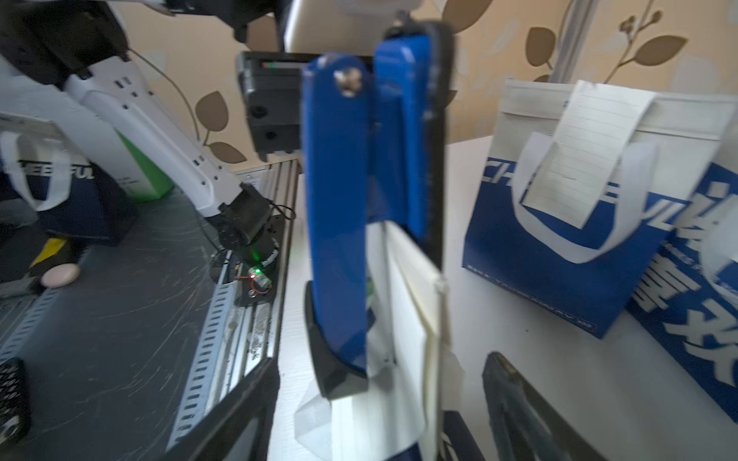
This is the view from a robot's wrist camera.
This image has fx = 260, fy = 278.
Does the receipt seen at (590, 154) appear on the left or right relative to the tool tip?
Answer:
right
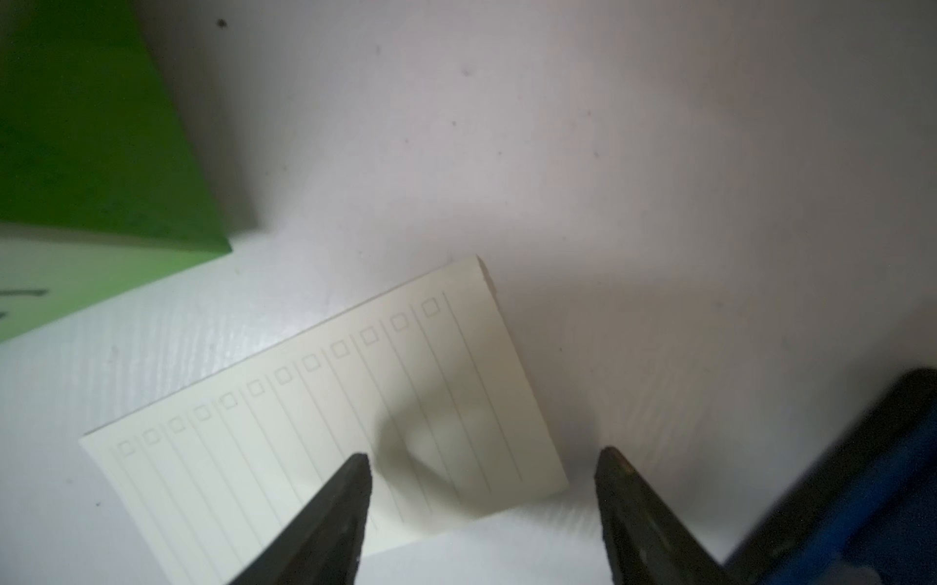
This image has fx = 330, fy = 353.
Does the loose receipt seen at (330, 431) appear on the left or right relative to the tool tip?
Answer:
left
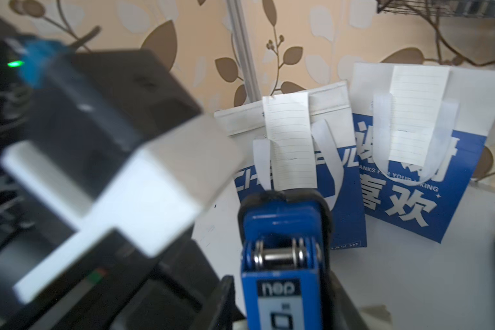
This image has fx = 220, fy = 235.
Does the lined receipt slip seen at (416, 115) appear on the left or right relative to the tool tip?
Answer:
right
